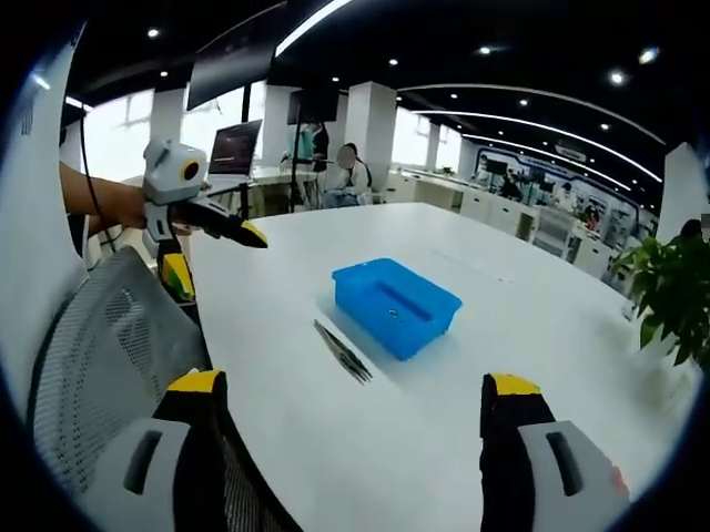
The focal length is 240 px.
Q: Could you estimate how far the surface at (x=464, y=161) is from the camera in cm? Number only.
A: 540
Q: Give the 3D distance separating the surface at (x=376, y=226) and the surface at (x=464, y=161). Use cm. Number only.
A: 613
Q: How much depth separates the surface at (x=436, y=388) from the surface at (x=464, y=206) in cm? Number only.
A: 232
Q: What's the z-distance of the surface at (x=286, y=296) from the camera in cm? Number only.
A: 38
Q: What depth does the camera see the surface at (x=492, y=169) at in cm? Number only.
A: 399
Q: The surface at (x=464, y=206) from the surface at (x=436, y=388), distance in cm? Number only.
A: 277
